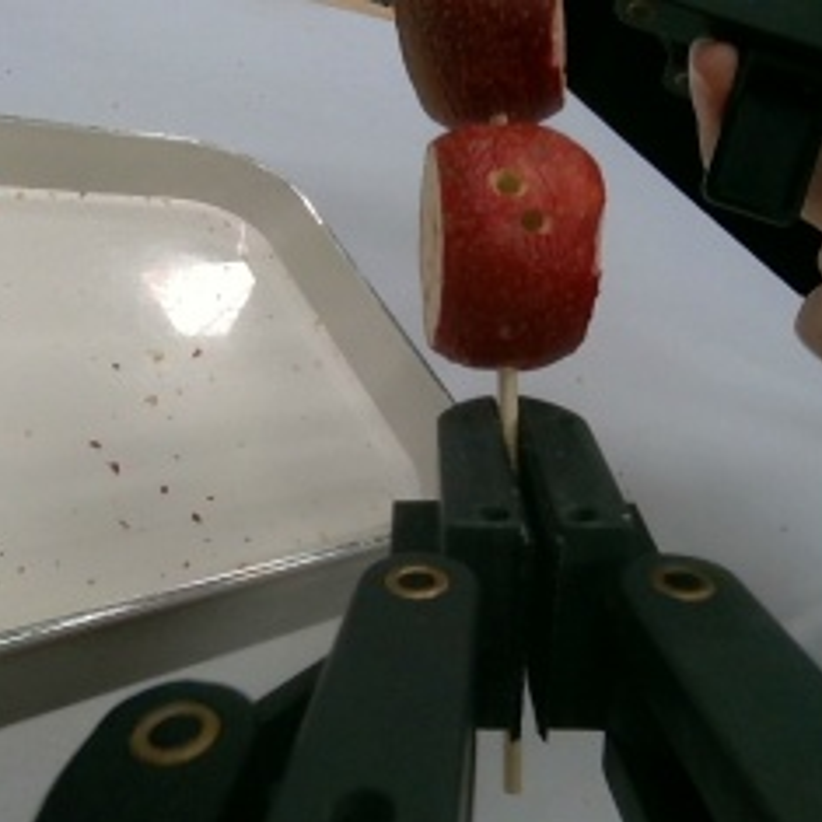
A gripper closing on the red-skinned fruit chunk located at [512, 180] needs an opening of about 0.8 in.
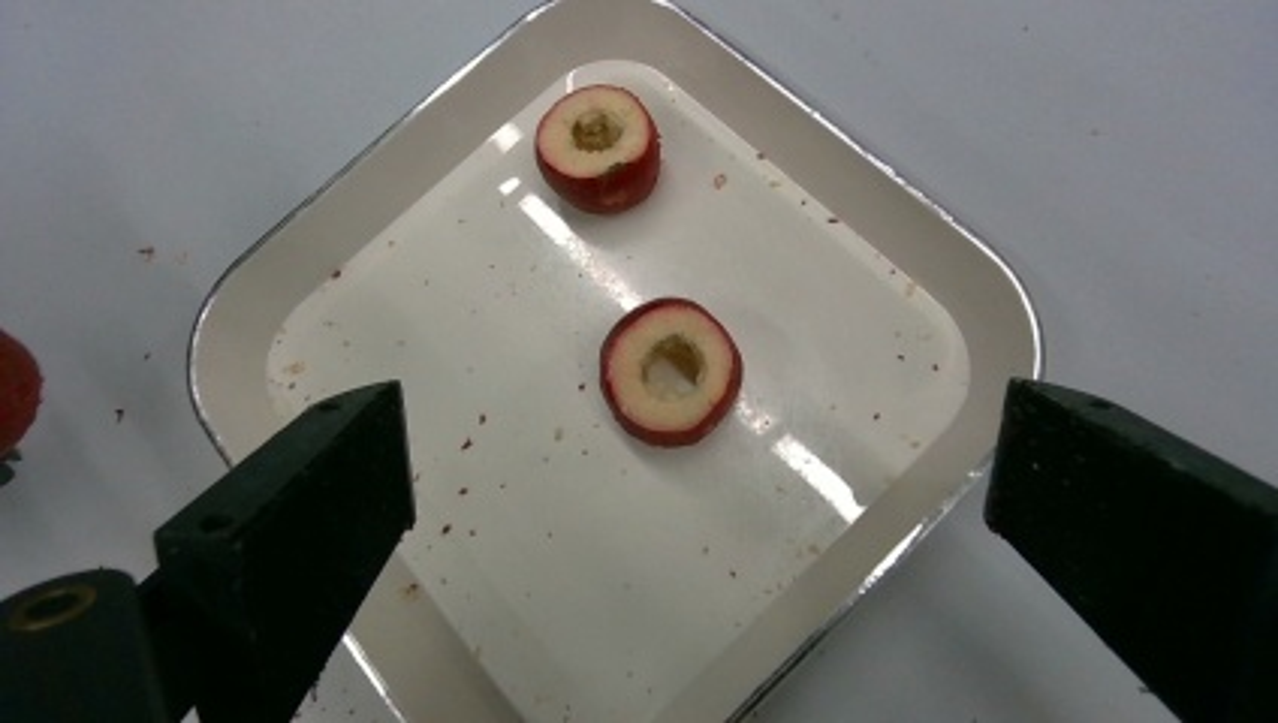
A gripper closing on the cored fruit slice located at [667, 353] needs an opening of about 1.1 in.
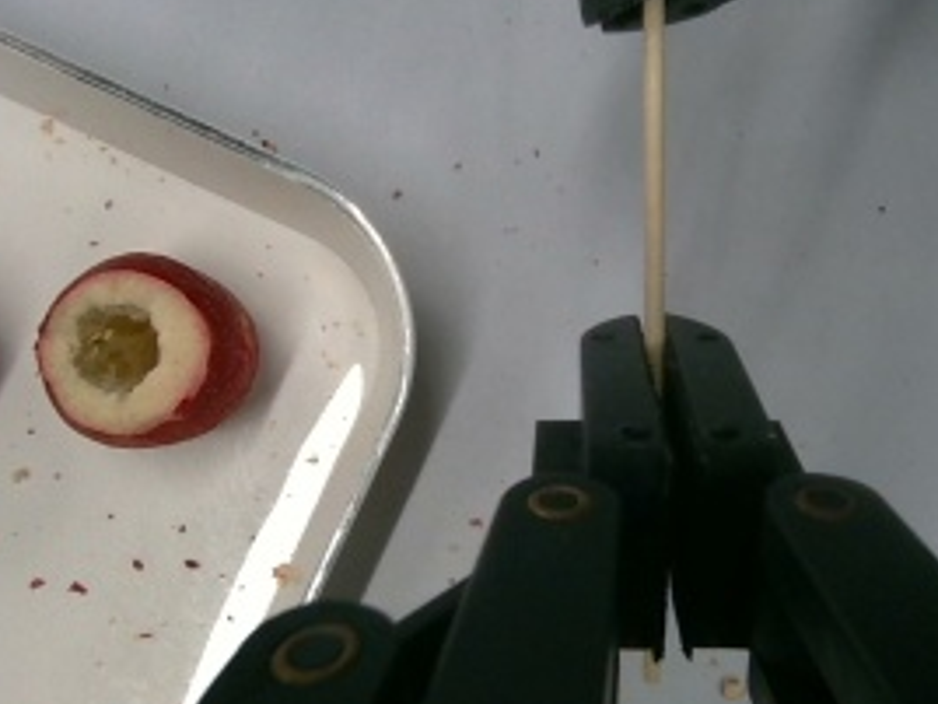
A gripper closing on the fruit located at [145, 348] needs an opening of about 1.1 in.
